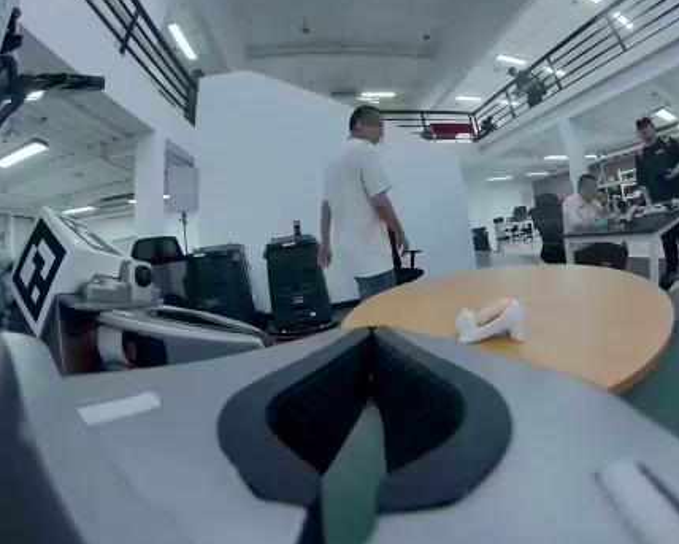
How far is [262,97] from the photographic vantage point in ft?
8.91

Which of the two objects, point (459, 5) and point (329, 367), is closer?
point (329, 367)

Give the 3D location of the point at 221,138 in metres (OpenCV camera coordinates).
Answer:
(-1.619, -1.649, 2.722)

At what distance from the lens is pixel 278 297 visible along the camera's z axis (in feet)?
8.12

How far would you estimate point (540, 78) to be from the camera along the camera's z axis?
2.12 metres

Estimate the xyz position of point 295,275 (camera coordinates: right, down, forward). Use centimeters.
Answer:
(-44.1, 3.7, 247.6)

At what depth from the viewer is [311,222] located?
2916 millimetres

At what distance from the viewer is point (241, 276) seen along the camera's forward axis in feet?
8.32

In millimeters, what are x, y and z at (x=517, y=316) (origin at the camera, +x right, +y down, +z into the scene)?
(352, 107, 412)

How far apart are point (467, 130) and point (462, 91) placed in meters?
1.22

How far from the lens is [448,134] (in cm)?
376.4

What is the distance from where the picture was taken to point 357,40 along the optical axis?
333.2 centimetres

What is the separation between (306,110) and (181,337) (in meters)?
3.48

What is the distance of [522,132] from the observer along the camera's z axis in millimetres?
2777

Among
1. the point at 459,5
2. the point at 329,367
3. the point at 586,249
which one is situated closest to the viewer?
the point at 329,367

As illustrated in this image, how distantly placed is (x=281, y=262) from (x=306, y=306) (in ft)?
1.69

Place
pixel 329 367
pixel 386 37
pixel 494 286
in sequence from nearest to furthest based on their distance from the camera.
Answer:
pixel 329 367, pixel 494 286, pixel 386 37

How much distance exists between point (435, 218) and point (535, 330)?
2.94 m

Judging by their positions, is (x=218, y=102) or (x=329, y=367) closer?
(x=329, y=367)

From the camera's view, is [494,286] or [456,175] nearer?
[494,286]

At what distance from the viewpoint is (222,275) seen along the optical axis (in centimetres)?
240.5

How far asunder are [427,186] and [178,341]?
135.19 inches

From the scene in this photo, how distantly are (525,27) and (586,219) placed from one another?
3.67m
